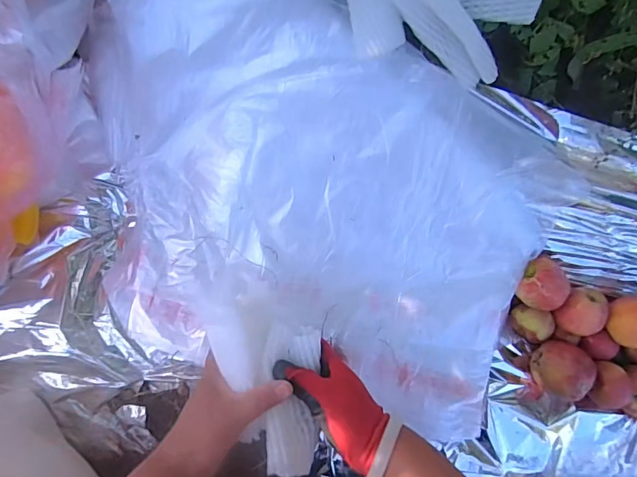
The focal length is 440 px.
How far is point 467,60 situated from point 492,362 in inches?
17.16

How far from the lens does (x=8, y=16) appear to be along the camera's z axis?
0.41 metres

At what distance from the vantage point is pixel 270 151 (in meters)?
0.60

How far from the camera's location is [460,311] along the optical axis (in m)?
0.64

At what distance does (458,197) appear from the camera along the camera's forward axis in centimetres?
61.1

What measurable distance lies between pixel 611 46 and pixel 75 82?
0.64m

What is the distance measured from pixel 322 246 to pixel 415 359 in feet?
0.69

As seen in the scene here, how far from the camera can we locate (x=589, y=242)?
63.3 centimetres

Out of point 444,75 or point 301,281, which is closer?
point 444,75

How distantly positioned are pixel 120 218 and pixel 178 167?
12.9cm

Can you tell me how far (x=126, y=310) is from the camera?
0.64 meters

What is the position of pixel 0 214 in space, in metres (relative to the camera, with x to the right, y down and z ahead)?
(-0.366, -0.029, 0.504)

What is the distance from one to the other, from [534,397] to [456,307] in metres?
0.18

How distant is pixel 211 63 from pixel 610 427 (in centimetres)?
77.8

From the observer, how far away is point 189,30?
0.53 meters

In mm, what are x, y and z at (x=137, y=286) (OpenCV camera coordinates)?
(-261, 67, 637)

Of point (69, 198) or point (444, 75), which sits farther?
point (69, 198)

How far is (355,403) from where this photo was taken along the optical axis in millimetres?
442

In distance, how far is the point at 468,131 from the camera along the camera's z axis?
1.817ft

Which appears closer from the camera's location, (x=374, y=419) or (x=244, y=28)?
(x=374, y=419)

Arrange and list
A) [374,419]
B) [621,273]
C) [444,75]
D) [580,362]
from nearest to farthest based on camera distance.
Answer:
[374,419]
[444,75]
[580,362]
[621,273]

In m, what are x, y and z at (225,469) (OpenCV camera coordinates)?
(-0.137, 0.336, 0.659)

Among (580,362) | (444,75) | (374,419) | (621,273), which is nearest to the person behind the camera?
(374,419)
